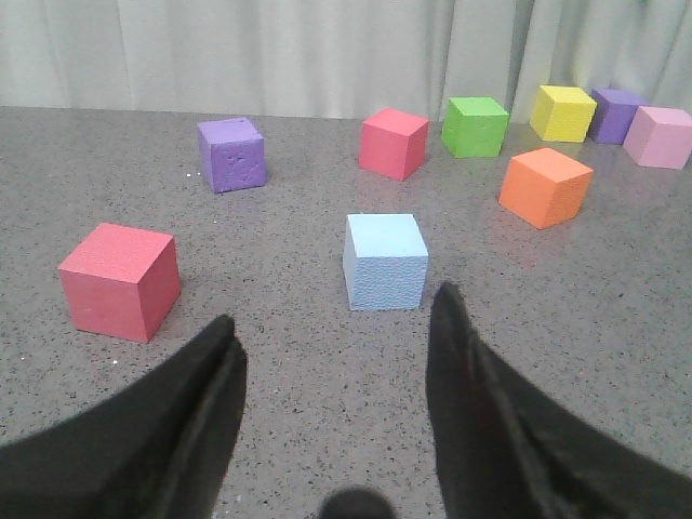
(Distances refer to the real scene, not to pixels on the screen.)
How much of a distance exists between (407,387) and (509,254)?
0.668 feet

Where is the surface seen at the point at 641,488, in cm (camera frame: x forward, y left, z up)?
(6.3, -3.5, -3.0)

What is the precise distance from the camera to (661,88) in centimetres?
79.5

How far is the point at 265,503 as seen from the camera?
0.31 metres

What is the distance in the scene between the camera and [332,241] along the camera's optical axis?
521 mm

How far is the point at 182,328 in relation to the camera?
41.5 centimetres

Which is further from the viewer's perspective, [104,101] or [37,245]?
[104,101]

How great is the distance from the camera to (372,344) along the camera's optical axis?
16.34 inches

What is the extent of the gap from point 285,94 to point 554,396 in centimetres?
53.2

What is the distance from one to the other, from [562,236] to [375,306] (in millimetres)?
237

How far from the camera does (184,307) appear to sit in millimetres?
434

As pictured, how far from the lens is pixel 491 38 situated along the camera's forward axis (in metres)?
0.72

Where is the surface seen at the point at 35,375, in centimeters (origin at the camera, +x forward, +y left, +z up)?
(37.1, 21.6, -9.7)

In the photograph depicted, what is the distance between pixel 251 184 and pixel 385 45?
0.28m

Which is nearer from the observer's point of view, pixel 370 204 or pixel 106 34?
pixel 370 204

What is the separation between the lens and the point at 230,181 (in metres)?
0.58

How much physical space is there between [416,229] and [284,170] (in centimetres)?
24.1

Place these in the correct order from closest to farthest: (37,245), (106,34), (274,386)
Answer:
1. (274,386)
2. (37,245)
3. (106,34)

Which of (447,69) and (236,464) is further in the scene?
(447,69)

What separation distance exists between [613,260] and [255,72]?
1.638ft

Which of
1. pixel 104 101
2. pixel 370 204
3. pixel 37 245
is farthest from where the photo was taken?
pixel 104 101

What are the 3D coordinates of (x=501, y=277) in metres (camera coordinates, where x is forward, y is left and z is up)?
(0.493, -0.143, -0.039)

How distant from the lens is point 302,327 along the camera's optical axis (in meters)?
0.42
